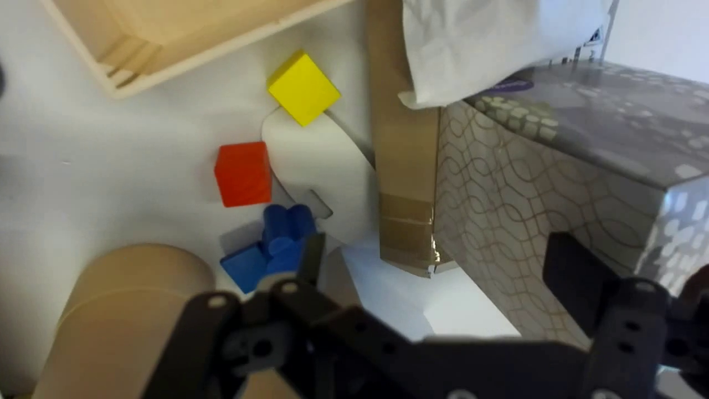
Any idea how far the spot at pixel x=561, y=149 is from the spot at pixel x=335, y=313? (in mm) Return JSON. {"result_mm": 116}
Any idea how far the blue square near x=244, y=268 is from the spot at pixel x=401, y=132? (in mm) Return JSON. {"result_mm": 147}
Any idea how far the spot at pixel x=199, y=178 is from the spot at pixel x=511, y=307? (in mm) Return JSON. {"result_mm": 205}
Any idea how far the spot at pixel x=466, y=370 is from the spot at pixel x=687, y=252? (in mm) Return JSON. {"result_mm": 113}
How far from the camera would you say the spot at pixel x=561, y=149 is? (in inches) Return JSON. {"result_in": 6.3}
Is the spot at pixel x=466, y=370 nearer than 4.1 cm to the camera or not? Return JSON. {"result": false}
